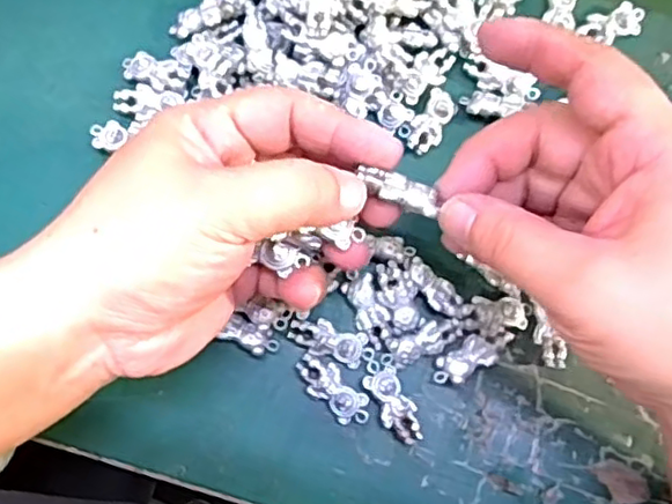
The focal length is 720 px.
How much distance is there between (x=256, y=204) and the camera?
0.20 meters

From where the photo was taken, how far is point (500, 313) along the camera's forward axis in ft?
0.94

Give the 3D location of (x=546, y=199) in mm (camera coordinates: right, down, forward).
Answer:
(73, -18, 252)

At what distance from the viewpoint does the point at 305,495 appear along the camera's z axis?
0.28m

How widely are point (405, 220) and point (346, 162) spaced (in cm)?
6.2

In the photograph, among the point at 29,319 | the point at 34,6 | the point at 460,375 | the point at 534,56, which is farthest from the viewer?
the point at 34,6

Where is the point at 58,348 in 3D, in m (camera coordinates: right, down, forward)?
(-0.080, 0.028, 0.203)

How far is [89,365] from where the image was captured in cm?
21.3

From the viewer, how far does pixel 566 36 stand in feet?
0.72

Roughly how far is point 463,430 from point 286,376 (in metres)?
0.07

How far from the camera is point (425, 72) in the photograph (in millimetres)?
304

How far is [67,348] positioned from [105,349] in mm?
12

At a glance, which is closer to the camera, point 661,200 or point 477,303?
point 661,200

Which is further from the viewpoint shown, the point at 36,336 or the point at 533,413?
the point at 533,413

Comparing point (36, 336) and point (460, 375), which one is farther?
point (460, 375)

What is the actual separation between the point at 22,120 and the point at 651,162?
243 mm

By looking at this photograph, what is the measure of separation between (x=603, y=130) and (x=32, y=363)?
0.589ft

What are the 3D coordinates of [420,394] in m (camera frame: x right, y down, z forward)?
(0.033, 0.057, 0.286)

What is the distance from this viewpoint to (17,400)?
208mm

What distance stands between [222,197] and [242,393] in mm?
109

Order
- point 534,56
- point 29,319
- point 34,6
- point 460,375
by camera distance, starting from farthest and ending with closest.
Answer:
point 34,6, point 460,375, point 534,56, point 29,319

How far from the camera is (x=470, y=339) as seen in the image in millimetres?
284

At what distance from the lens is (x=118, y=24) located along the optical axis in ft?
1.02
